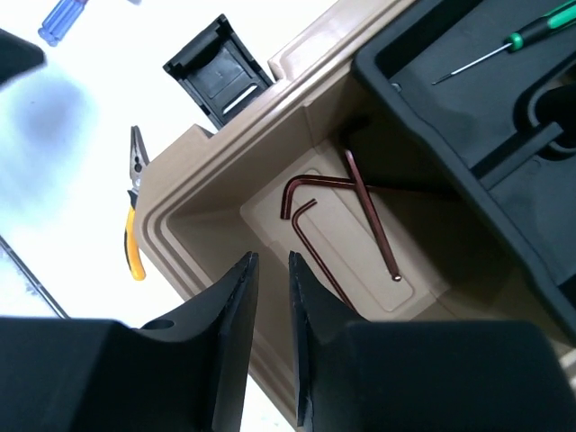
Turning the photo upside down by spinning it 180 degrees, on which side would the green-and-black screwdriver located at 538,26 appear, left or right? left
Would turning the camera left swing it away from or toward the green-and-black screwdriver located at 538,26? away from
